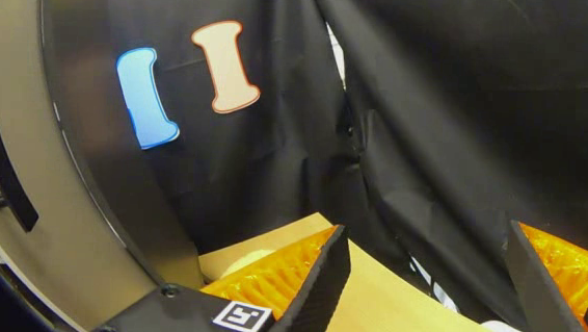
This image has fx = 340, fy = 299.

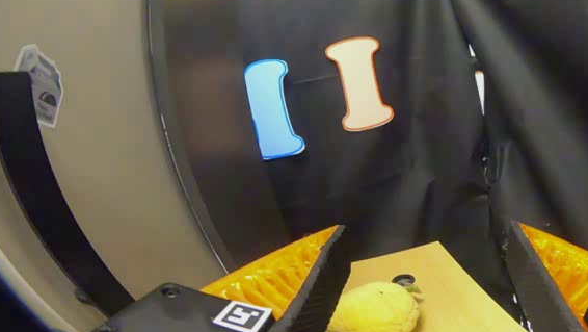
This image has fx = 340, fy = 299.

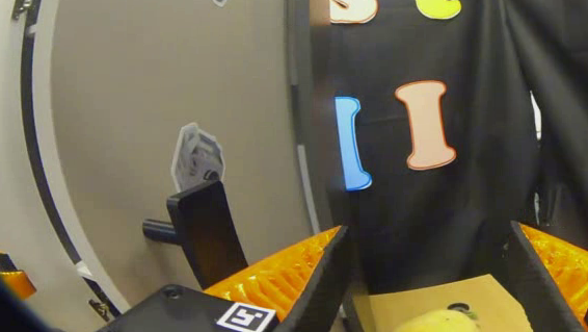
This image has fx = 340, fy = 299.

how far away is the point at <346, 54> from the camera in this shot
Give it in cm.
90.6 centimetres
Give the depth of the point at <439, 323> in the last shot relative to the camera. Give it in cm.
57.9 centimetres
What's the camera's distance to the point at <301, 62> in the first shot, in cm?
105.8 centimetres
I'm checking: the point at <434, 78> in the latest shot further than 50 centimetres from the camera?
yes
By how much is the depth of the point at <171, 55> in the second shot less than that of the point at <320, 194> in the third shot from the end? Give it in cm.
90.9 centimetres
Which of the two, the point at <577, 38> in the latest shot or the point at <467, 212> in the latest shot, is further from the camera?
the point at <467, 212> in the latest shot
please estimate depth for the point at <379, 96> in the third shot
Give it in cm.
93.2 centimetres
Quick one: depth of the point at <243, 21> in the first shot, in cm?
100.7 centimetres
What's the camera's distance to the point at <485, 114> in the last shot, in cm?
93.4 centimetres
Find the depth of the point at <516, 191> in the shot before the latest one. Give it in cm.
78.1 centimetres
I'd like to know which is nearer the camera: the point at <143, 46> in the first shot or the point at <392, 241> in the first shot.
the point at <143, 46> in the first shot
